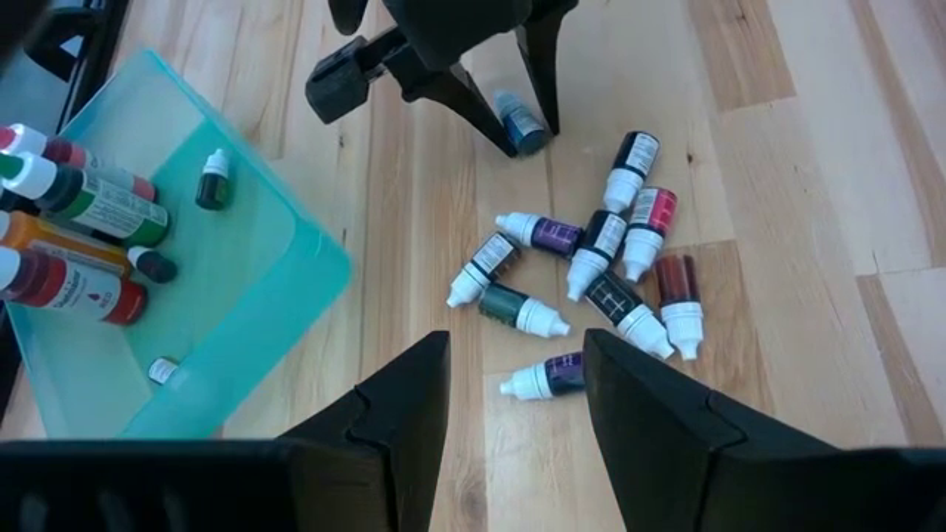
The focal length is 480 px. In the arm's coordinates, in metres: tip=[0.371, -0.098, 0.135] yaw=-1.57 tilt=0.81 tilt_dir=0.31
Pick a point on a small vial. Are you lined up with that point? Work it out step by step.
Small vial: at (618, 303)
Where the gripper would land if lowered vertically: (587, 420)
Offset right in the picture ≈ 0.021 m
Offset up in the picture ≈ 0.050 m
Picture right, in the arm's axes = (cos(yaw), sin(yaw)) = (cos(-1.57), sin(-1.57)) = (0.001, -1.000)
Picture up, in the arm's axes = (-sin(yaw), cos(yaw)) = (1.000, 0.001)
Move = offset right × picture right + offset up × picture up = 0.021 × (0.001, -1.000) + 0.050 × (1.000, 0.001) = (0.050, -0.021) m
New position = tip + move = (0.371, -0.098) + (0.050, -0.021) = (0.421, -0.119) m
Length of the move = √(0.050² + (-0.021)²) = 0.054 m
Lined up (within 0.02 m)? 0.054 ≥ 0.02, so no
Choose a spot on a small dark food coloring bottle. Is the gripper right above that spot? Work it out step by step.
Small dark food coloring bottle: at (497, 253)
Where the gripper would land if lowered vertically: (587, 420)
Offset right in the picture ≈ -0.037 m
Offset up in the picture ≈ 0.085 m
Picture right, in the arm's axes = (cos(yaw), sin(yaw)) = (cos(-1.57), sin(-1.57)) = (0.001, -1.000)
Picture up, in the arm's axes = (-sin(yaw), cos(yaw)) = (1.000, 0.001)
Move = offset right × picture right + offset up × picture up = -0.037 × (0.001, -1.000) + 0.085 × (1.000, 0.001) = (0.085, 0.037) m
New position = tip + move = (0.371, -0.098) + (0.085, 0.037) = (0.456, -0.061) m
Length of the move = √(0.085² + 0.037²) = 0.093 m
Lined up (within 0.02 m)? 0.093 ≥ 0.02, so no
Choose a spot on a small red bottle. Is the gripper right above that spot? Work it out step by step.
Small red bottle: at (45, 281)
Where the gripper would land if lowered vertically: (587, 420)
Offset right in the picture ≈ -0.322 m
Offset up in the picture ≈ 0.089 m
Picture right, in the arm's axes = (cos(yaw), sin(yaw)) = (cos(-1.57), sin(-1.57)) = (0.001, -1.000)
Picture up, in the arm's axes = (-sin(yaw), cos(yaw)) = (1.000, 0.001)
Move = offset right × picture right + offset up × picture up = -0.322 × (0.001, -1.000) + 0.089 × (1.000, 0.001) = (0.089, 0.322) m
New position = tip + move = (0.371, -0.098) + (0.089, 0.322) = (0.460, 0.224) m
Length of the move = √(0.089² + 0.322²) = 0.334 m
Lined up (within 0.02 m)? 0.334 ≥ 0.02, so no
